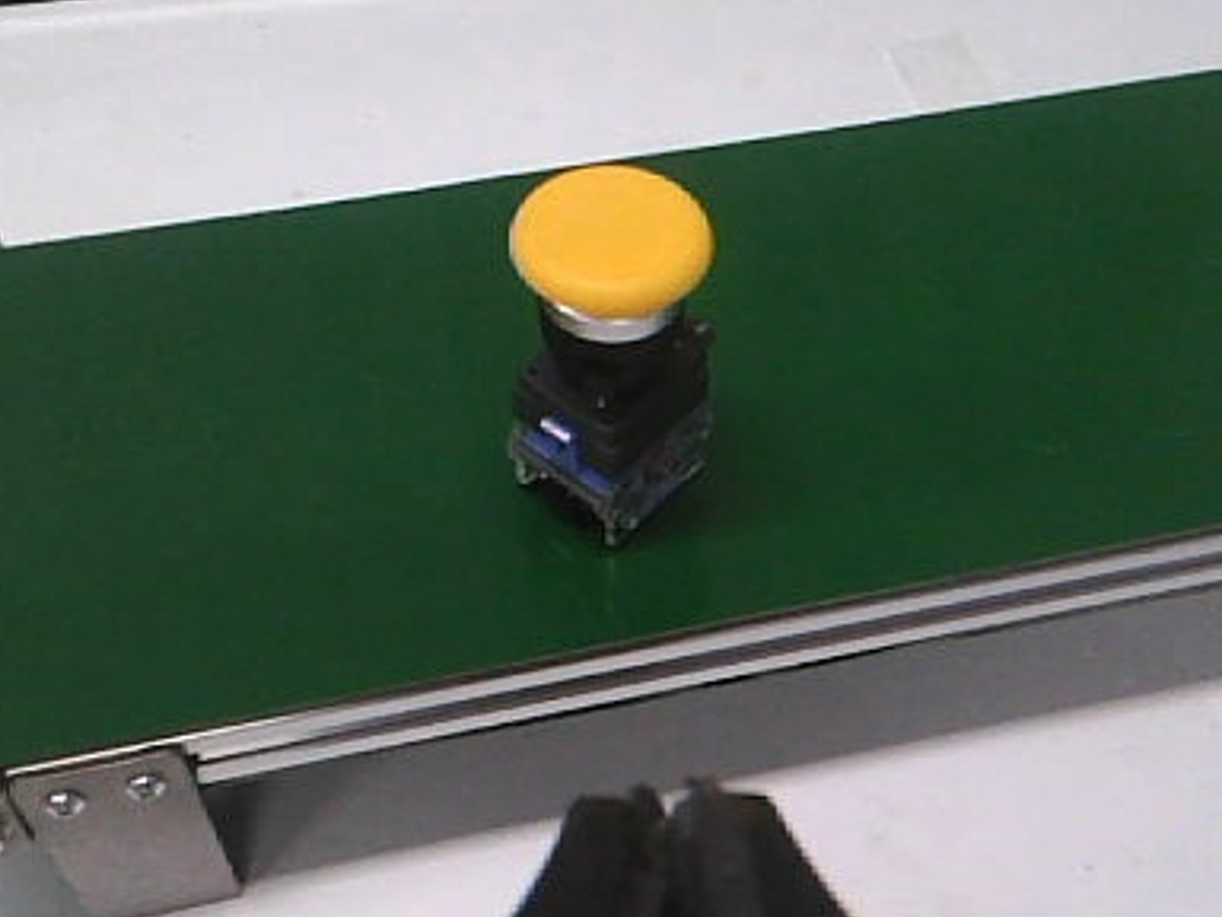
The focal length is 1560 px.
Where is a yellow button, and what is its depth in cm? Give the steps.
Position in the image: (612, 243)
Opposite edges: (510, 241), (714, 241)
Apparent size = 714 - 510 = 204 px
Real size ≈ 3.7 cm
Distance = focal length * real size / apparent size = 1560 * 3.7 / 204 = 28.3 cm
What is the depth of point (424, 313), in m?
0.38
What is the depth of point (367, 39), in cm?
55.4
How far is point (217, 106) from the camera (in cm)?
52.9
